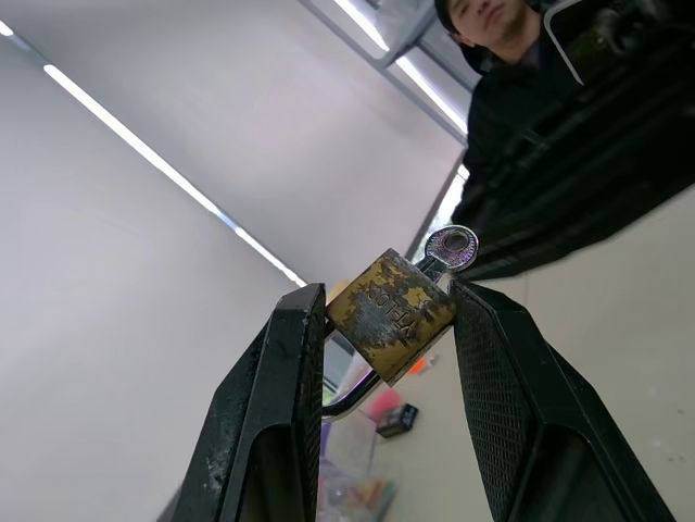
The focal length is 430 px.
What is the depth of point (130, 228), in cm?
85.2
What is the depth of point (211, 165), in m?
1.01
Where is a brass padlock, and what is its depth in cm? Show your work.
Location: (392, 312)
Edge pixels: (356, 349), (427, 277)
Size in the image = √((427 - 356)² + (349 - 277)²) = 101 px
True size ≈ 2.4 cm
Depth = focal length × true size / size in the image = 430 × 2.4 / 101 = 10.2 cm
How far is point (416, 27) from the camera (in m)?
1.30
